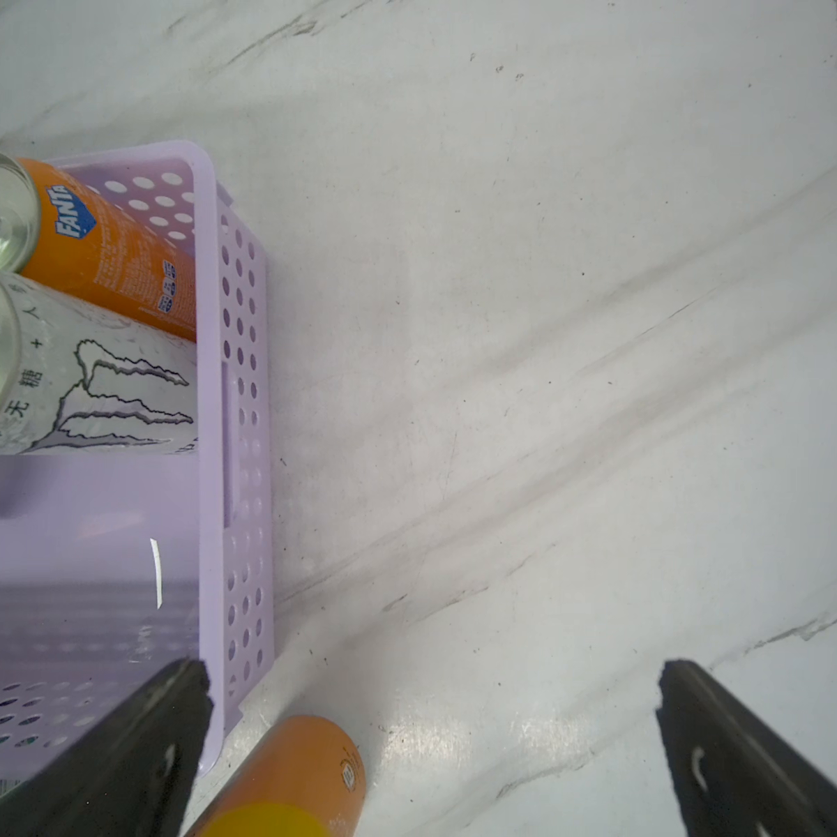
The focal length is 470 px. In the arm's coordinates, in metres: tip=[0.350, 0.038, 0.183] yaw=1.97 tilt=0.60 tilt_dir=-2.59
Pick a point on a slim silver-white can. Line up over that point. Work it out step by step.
Slim silver-white can: pixel (20, 376)
Where the gripper would land: (468, 558)
Error right in the picture: about -0.132 m
Error up in the picture: about 0.069 m
Picture right, in the arm's axes = (cos(yaw), sin(yaw)) = (cos(1.97), sin(1.97)) = (-0.389, 0.921)
Picture up, in the arm's axes = (-sin(yaw), cos(yaw)) = (-0.921, -0.389)
Move = error right * picture right + error up * picture up = -0.132 * (-0.389, 0.921) + 0.069 * (-0.921, -0.389) = (-0.012, -0.148) m
Target = tip + move = (0.350, 0.038) + (-0.012, -0.148) = (0.338, -0.110) m
Distance to move = sqrt((-0.012)^2 + (-0.148)^2) = 0.148 m
Lined up before moving (within 0.02 m)? 0.148 >= 0.02, so no
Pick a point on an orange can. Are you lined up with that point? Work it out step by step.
Orange can: pixel (100, 247)
Where the gripper would land: (468, 558)
Error right in the picture: about -0.154 m
Error up in the picture: about 0.132 m
Picture right, in the arm's axes = (cos(yaw), sin(yaw)) = (cos(1.97), sin(1.97)) = (-0.389, 0.921)
Picture up, in the arm's axes = (-sin(yaw), cos(yaw)) = (-0.921, -0.389)
Move = error right * picture right + error up * picture up = -0.154 * (-0.389, 0.921) + 0.132 * (-0.921, -0.389) = (-0.062, -0.193) m
Target = tip + move = (0.350, 0.038) + (-0.062, -0.193) = (0.288, -0.155) m
Distance to move = sqrt((-0.062)^2 + (-0.193)^2) = 0.203 m
Lined up (within 0.02 m)? 0.203 >= 0.02, so no
